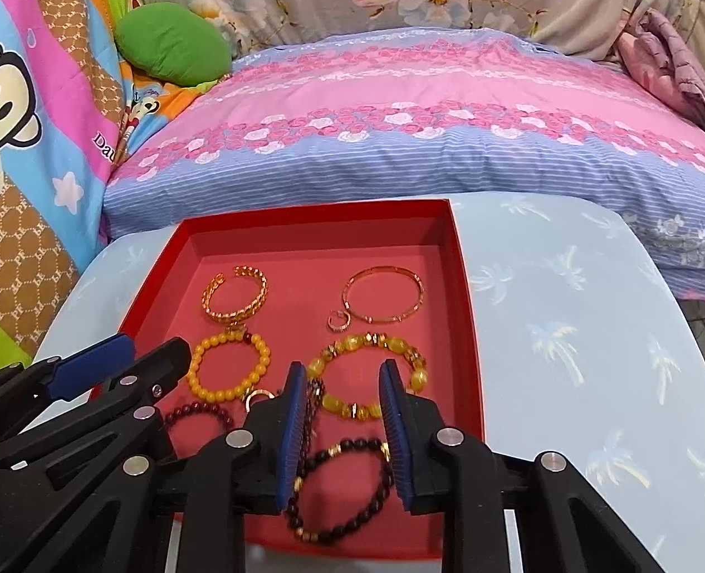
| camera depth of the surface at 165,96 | 60.2 cm |
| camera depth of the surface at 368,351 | 23.2 cm |
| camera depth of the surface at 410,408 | 9.2 cm |
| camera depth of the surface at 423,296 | 25.4 cm |
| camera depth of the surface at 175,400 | 22.1 cm |
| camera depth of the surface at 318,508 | 16.3 cm |
